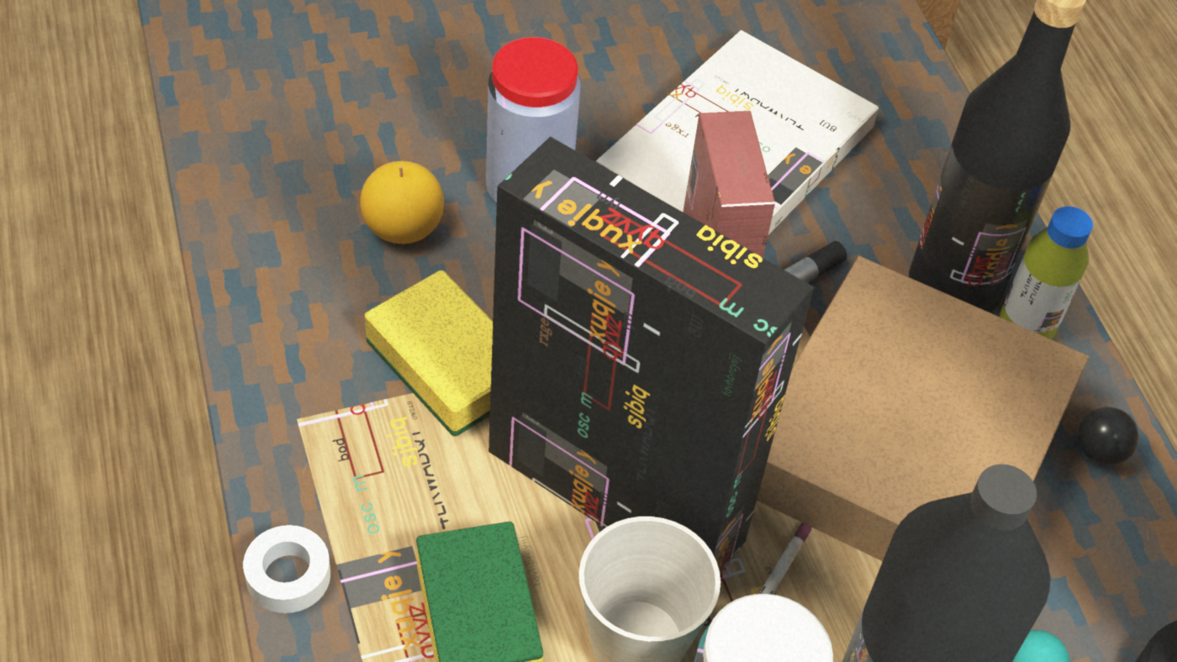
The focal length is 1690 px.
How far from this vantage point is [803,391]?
120.7 centimetres

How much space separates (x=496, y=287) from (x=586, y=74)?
448 mm

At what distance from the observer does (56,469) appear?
1940 millimetres

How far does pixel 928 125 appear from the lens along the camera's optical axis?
1.456 meters

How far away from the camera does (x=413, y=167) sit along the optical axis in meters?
1.308

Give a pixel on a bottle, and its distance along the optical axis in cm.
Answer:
(958, 579), 87.9 cm

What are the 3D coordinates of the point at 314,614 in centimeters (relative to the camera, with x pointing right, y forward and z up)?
(-18.4, 113.2, -19.0)

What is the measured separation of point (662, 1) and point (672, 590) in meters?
0.622

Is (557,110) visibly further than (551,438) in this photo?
Yes

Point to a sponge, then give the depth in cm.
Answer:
(437, 349), 123.1 cm

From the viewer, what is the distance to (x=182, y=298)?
2.103 m

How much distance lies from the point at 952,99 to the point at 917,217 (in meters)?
0.148

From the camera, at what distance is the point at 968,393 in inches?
47.86

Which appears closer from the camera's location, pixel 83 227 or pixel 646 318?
pixel 646 318

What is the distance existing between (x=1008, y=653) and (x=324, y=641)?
453 millimetres

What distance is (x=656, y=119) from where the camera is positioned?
1405mm

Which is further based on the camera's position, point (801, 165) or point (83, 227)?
point (83, 227)

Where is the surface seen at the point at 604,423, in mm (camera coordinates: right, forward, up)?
(10, 1096, -60)

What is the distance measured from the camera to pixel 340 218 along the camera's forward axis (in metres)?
1.348
